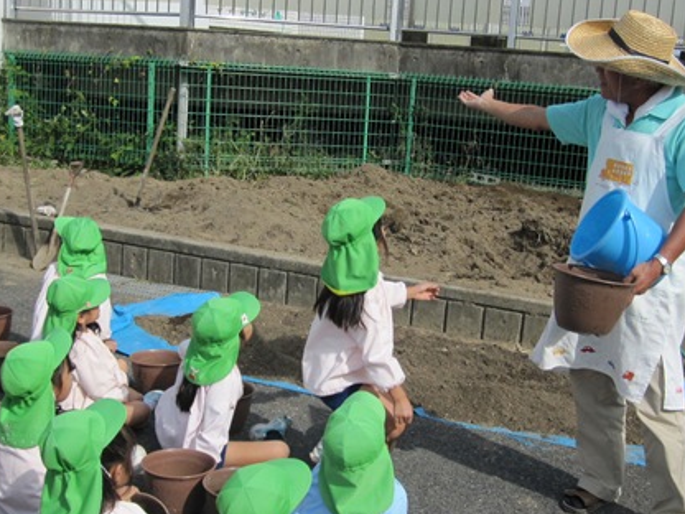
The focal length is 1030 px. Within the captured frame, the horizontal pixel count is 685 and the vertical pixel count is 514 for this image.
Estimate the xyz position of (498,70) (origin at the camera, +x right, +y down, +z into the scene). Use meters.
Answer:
(1.53, -1.83, 10.06)

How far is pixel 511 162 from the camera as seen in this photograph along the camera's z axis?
996 cm

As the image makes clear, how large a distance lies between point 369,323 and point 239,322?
1.90ft

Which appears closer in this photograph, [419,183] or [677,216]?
[677,216]

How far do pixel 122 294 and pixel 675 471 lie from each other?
452cm

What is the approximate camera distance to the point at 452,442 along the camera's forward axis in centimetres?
522

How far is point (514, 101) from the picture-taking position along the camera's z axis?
9934 mm

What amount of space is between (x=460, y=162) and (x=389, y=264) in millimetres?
3021

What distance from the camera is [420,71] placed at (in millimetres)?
10510

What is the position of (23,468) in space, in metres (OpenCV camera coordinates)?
(-1.23, 0.82, 3.96)

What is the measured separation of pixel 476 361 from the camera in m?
6.17

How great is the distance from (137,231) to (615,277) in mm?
4952

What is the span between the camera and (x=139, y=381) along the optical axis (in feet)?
18.4

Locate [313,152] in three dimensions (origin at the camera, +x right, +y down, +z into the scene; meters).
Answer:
(-0.29, -1.06, 10.36)

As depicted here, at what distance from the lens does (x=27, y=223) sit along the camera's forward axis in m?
8.49

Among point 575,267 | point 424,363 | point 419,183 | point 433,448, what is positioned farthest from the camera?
point 419,183

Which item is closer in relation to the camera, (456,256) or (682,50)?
(456,256)

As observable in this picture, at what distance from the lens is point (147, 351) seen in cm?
576

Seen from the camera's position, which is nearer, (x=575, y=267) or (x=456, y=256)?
(x=575, y=267)

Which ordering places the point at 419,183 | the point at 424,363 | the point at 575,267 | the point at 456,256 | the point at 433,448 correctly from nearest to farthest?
1. the point at 575,267
2. the point at 433,448
3. the point at 424,363
4. the point at 456,256
5. the point at 419,183

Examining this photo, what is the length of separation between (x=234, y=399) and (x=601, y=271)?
1.74 m

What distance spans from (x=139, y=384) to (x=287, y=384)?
840mm

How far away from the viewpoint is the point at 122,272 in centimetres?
803
